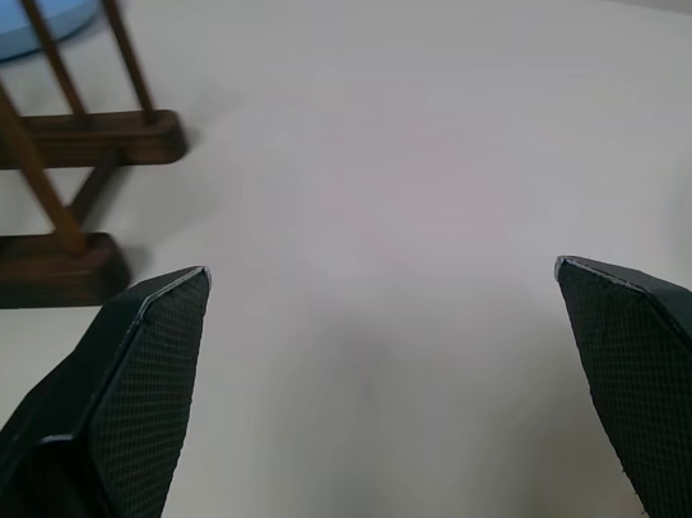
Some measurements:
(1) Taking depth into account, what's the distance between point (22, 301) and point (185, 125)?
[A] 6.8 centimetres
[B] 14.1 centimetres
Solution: B
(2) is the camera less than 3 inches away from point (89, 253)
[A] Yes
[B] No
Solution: B
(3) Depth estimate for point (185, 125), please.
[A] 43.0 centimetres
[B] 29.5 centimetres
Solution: B
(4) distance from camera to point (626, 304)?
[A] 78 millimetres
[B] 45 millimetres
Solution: A
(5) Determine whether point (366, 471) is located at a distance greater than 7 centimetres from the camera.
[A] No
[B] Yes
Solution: B
